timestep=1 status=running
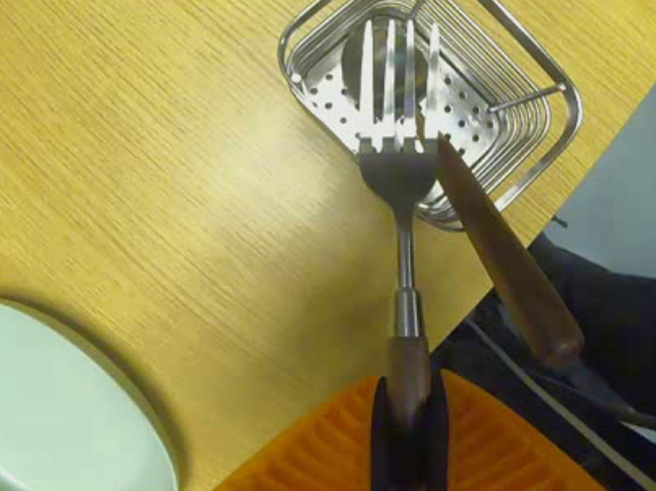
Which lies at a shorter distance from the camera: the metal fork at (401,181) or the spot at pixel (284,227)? The metal fork at (401,181), I think.
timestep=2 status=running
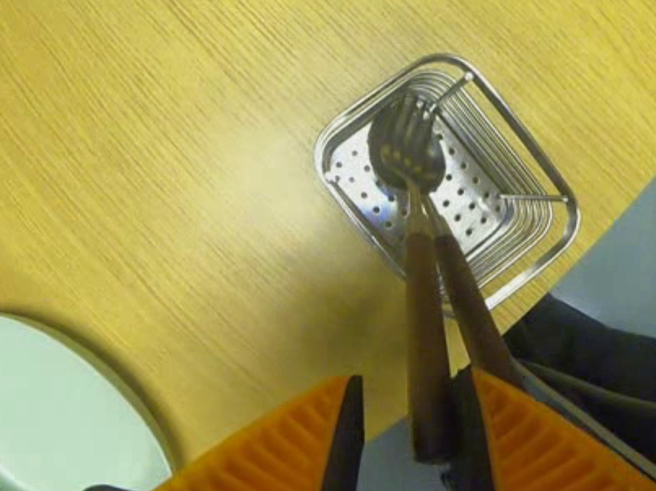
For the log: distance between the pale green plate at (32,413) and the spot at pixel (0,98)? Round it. Somewhere around 24 cm.
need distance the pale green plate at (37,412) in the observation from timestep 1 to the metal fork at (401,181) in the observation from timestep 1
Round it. Around 29 cm.
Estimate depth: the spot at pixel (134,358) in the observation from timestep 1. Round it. It's 28 cm away.
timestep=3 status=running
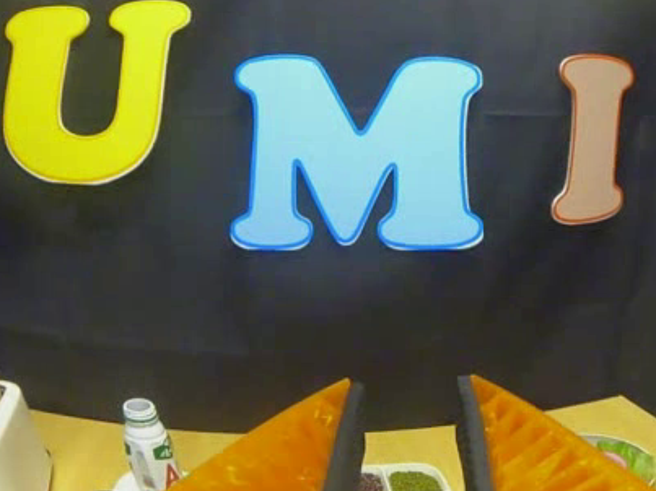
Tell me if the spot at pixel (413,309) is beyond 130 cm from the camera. nope
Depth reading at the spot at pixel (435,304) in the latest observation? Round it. 73 cm or so.
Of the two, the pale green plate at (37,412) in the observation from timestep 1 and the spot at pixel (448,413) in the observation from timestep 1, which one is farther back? The pale green plate at (37,412) in the observation from timestep 1 is more distant.
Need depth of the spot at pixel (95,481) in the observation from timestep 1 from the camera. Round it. 29 cm or so.
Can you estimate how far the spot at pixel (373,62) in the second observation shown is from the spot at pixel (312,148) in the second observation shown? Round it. It's about 7 cm.
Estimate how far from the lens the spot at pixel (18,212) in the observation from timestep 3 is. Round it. The camera is 64 cm from the spot at pixel (18,212) in the observation from timestep 3.
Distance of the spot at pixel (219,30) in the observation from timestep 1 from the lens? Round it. Around 26 cm.
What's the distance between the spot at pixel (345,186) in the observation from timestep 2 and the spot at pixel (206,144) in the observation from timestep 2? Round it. It's about 9 cm.
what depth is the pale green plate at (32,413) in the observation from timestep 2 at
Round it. It's about 30 cm away.
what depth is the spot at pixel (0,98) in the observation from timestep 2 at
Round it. Roughly 29 cm.
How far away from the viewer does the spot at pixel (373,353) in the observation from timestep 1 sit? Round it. It's 28 cm away.
